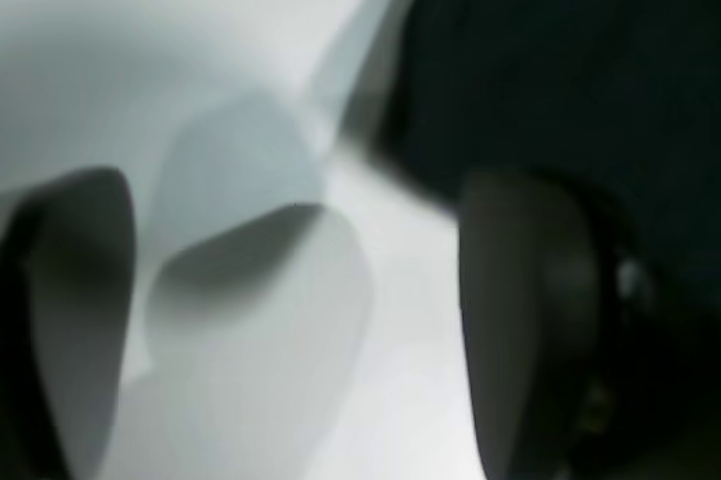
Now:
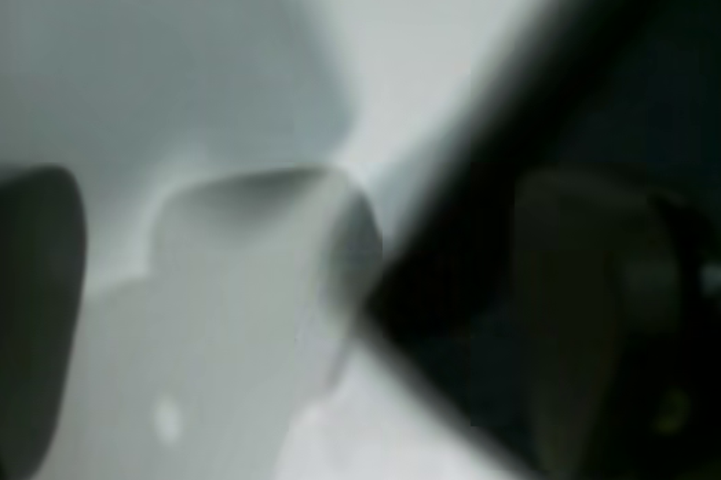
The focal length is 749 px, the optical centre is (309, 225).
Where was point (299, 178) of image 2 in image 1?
moved
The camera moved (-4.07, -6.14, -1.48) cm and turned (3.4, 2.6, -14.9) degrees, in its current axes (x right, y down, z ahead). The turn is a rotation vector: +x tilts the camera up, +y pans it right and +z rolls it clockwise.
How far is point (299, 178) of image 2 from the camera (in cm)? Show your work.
In image 1: it moved, so can't triangulate
Depth: about 13.2 cm
